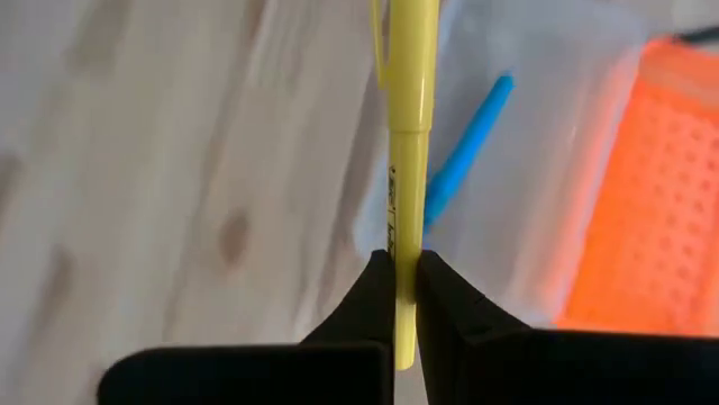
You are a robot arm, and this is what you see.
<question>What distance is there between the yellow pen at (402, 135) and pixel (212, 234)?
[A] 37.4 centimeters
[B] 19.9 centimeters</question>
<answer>[B]</answer>
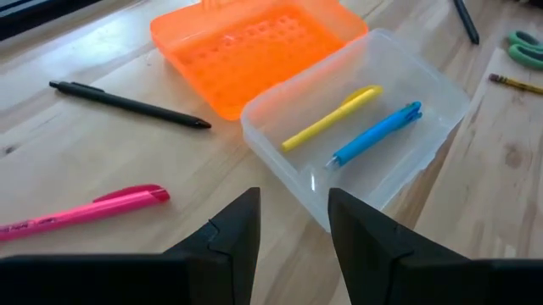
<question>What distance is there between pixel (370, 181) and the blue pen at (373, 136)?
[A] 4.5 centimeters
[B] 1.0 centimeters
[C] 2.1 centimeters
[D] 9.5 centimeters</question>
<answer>[A]</answer>
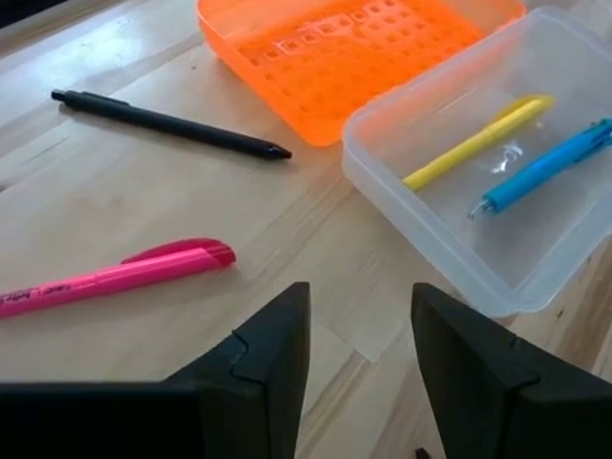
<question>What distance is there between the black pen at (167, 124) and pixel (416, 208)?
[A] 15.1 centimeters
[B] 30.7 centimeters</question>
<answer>[A]</answer>
